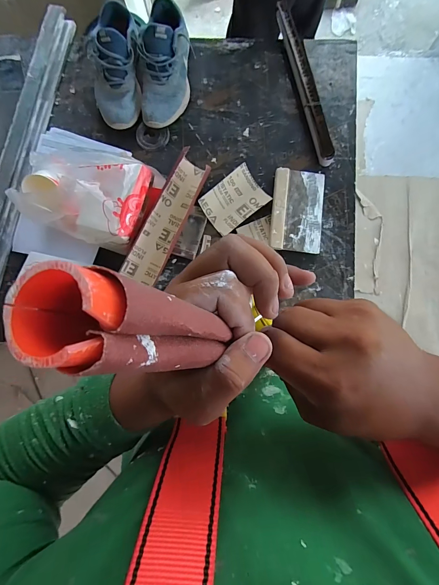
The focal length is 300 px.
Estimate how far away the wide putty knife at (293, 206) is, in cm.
68.4
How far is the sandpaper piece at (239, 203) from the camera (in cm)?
68.6
